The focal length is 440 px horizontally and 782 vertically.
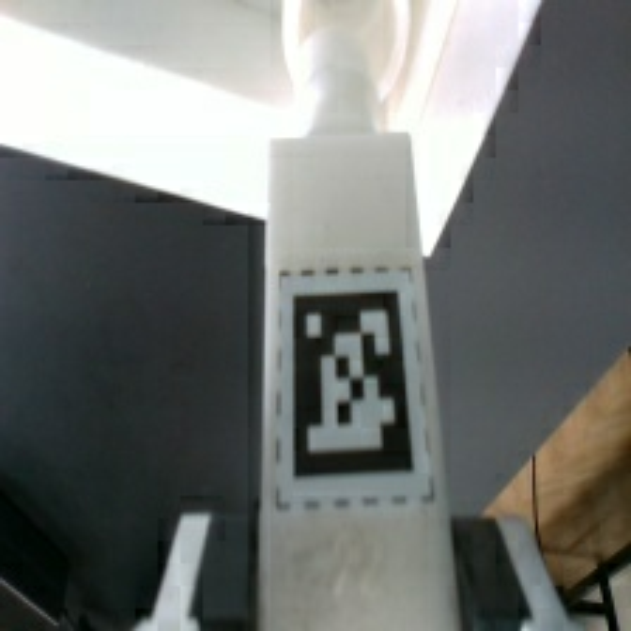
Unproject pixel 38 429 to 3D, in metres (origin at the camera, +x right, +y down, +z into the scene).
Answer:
(-0.178, 0.042, 0.282)

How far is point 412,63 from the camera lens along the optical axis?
12.2 cm

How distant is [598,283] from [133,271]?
223mm

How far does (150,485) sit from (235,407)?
0.318 feet

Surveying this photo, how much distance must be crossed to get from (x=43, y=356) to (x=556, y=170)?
0.846 ft

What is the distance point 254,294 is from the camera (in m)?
0.219

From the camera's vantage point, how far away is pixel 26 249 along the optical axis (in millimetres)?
201

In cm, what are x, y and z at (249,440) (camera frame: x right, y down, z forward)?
(-4.7, 4.8, 29.3)

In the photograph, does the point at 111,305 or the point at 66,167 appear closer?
the point at 66,167

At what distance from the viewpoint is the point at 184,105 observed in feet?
0.422

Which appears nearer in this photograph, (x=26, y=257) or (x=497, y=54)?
(x=497, y=54)

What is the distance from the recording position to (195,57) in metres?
0.129

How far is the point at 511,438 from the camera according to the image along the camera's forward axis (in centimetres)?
29.4

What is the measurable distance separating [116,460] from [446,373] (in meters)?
0.219

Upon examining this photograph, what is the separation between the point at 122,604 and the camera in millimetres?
462

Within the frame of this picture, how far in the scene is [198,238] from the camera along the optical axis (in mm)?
199

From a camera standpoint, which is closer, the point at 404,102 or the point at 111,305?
the point at 404,102

